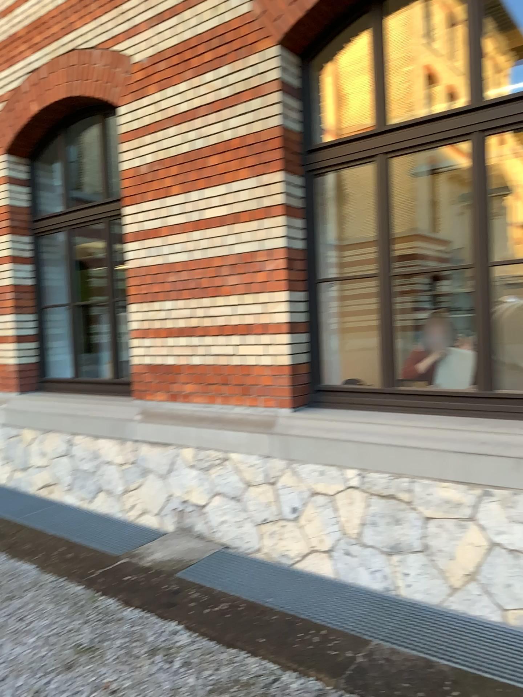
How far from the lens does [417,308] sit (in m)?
4.02

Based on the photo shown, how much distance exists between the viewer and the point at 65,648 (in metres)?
2.82

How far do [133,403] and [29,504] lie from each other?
123 centimetres

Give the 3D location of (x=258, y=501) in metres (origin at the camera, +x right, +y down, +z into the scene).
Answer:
(-0.01, 1.07, 3.85)

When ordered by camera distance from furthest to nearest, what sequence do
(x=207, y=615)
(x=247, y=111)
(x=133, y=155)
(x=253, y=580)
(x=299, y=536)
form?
(x=133, y=155), (x=247, y=111), (x=299, y=536), (x=253, y=580), (x=207, y=615)

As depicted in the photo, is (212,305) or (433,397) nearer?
(433,397)

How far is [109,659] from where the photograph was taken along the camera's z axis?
273 centimetres

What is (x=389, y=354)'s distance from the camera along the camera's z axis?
3.63 m

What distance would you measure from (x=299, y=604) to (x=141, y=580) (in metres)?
0.99

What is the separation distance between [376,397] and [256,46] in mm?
2439

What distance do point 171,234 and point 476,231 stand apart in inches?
86.2

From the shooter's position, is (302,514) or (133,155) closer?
(302,514)

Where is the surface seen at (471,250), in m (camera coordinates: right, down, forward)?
(1.21, -0.52, 3.31)

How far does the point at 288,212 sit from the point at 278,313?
0.66m

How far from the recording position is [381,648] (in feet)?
8.82

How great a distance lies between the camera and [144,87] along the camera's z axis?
4508 millimetres

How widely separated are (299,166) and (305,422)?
1.69 meters

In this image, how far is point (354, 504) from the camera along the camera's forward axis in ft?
11.2

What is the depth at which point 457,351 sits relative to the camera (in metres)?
3.84

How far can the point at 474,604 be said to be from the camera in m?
3.00

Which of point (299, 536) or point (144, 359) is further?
point (144, 359)

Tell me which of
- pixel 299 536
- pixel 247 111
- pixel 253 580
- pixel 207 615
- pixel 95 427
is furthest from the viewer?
pixel 95 427

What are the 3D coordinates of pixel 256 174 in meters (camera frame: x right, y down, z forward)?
(-0.03, -1.11, 3.86)
